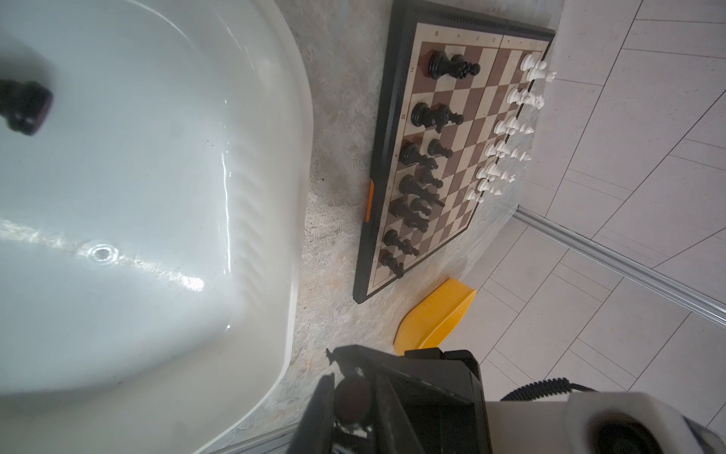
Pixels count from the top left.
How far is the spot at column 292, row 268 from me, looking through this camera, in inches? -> Depth: 5.6 inches.
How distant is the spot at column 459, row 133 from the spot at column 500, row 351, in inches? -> The distance is about 27.9 inches.
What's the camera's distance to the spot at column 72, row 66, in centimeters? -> 9.7 centimeters.
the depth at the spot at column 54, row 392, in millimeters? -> That's 154 millimeters.
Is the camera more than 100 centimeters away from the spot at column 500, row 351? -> No.
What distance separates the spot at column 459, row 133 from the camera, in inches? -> The camera is 11.3 inches from the spot at column 459, row 133.
